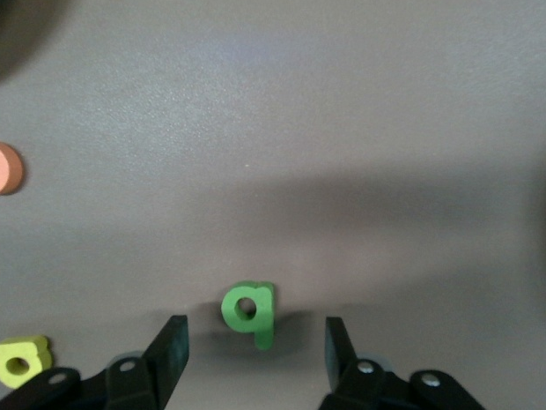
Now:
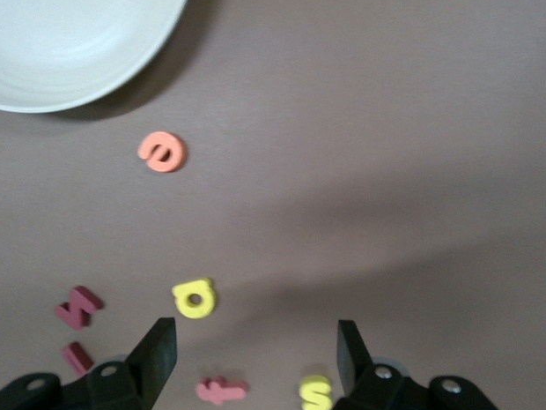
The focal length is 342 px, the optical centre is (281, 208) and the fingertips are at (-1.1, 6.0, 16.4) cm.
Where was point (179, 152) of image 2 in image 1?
[4, 173]
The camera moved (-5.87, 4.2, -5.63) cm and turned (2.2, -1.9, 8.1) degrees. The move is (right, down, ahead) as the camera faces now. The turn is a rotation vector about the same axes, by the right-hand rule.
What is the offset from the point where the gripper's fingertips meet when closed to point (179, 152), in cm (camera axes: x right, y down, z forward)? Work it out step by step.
Same point in image 1: (4, 173)
Lens distortion: small
With the camera's turn undone = (4, 173) rotated by (-2.2, 1.9, -8.1) degrees = (21, 224)
Shift in x = 21 − 179 = -158 px
Pixels from centre = 21 − 281 = -260 px
Depth = (focal length × move right − pixels from centre × move ahead) / shift = (342 × (-5.87) − (-260) × (-5.63)) / (-158) = (-2007.54 − 1463.8) / (-158) = -3471.34 / (-158) = 22.0 cm
Right of the camera = (x − centre x) × depth / focal length = (179 − 281) × 22.0 / 342 = -6.6 cm
Down from the camera = (y − centre y) × depth / focal length = (152 − 208) × 22.0 / 342 = -3.6 cm
From the fingertips = (right, down, depth) − fingertips = (-6.6, -3.6, 22.0) − (-1.1, 6.0, 16.4) = (-5.5, -9.6, 5.6) cm
Would closing now pinch that exact spot? no
